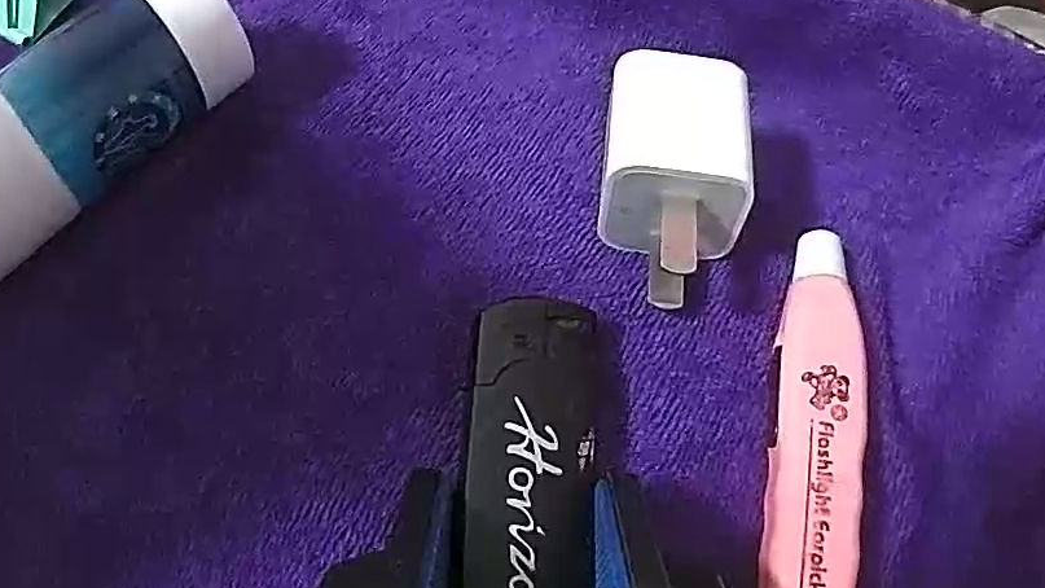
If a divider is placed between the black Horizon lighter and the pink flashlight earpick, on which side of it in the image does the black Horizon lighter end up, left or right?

Left

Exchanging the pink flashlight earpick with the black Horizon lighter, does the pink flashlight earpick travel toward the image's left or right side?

Left

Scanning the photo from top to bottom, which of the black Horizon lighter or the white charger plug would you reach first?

The white charger plug

